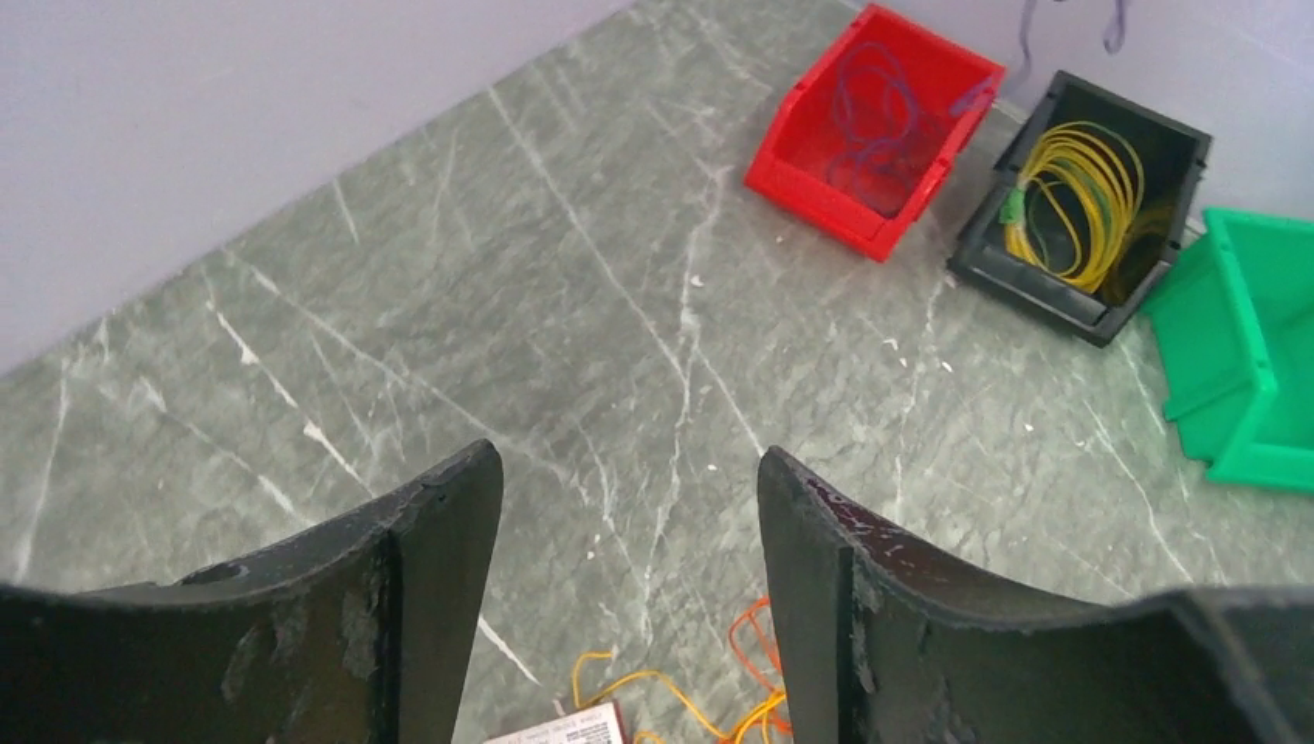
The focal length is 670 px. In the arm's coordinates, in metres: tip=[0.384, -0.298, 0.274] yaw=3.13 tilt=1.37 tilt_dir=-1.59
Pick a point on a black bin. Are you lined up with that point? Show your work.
Black bin: pixel (1093, 313)
Where the gripper would land if it went straight down: (609, 620)
Error right in the image ≈ 0.324 m
Error up in the image ≈ 0.201 m
Image right, in the arm's axes = (cos(yaw), sin(yaw)) = (cos(3.13), sin(3.13)) = (-1.000, 0.012)
Image up, in the arm's axes = (-sin(yaw), cos(yaw)) = (-0.012, -1.000)
Move = error right × image right + error up × image up = 0.324 × (-1.000, 0.012) + 0.201 × (-0.012, -1.000) = (-0.326, -0.197) m
New position = tip + move = (0.384, -0.298) + (-0.326, -0.197) = (0.058, -0.495) m
Distance to move = √((-0.326)² + (-0.197)²) = 0.381 m
Lined up (within 0.02 m)? 0.381 ≥ 0.02, so no
